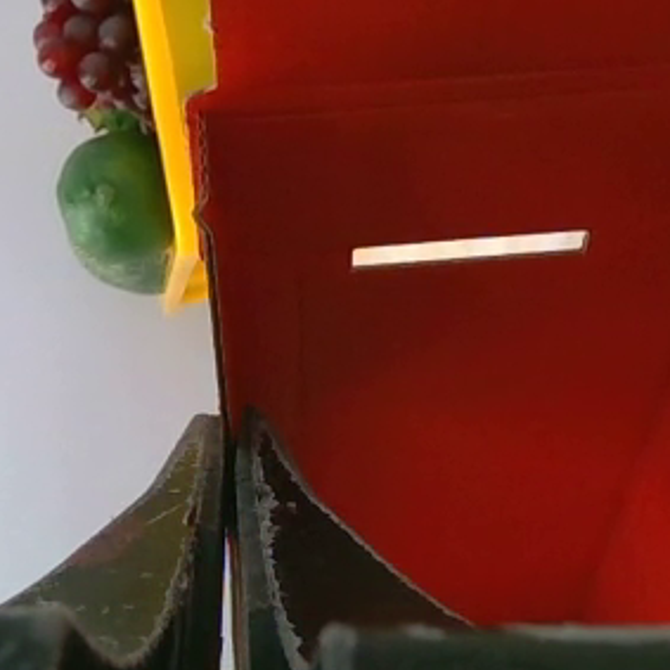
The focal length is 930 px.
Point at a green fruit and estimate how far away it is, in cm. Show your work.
Position in the image: (110, 192)
Opposite edges: (67, 225), (167, 206)
Apparent size = √((167 - 67)² + (225 - 206)²) = 102 px
Physical size ≈ 4.9 cm
Distance = focal length · physical size / apparent size = 930 · 4.9 / 102 = 44.7 cm
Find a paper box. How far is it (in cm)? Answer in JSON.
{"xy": [604, 427], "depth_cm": 16.4}
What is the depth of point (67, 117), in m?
0.808
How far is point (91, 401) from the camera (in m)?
0.798
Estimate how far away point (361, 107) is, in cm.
11.5
